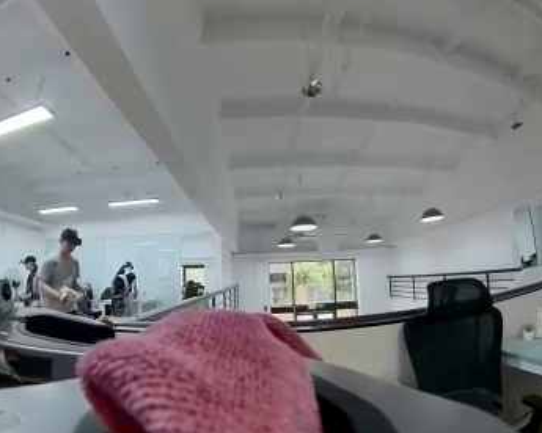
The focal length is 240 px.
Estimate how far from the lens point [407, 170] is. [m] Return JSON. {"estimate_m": 5.48}
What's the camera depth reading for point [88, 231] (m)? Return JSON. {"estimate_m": 5.32}
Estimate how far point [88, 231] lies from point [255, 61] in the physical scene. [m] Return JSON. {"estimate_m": 5.84}
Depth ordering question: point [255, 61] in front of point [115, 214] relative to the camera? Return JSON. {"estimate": true}
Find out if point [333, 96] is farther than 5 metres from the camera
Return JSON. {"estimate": false}
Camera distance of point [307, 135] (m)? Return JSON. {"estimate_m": 4.26}
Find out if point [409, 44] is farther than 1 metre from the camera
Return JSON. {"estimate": true}
